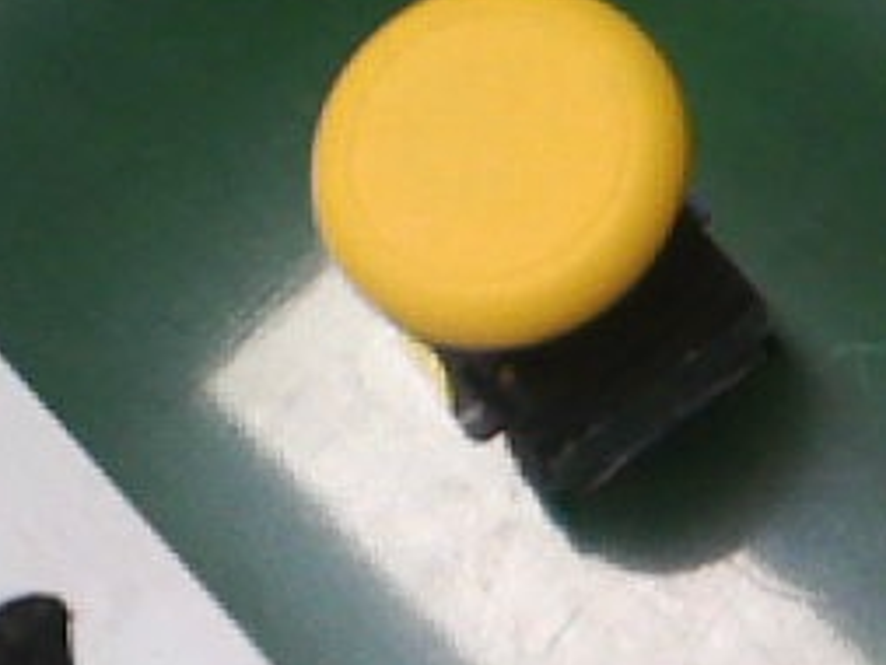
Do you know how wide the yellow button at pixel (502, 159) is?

I'd put it at 3.9 centimeters.

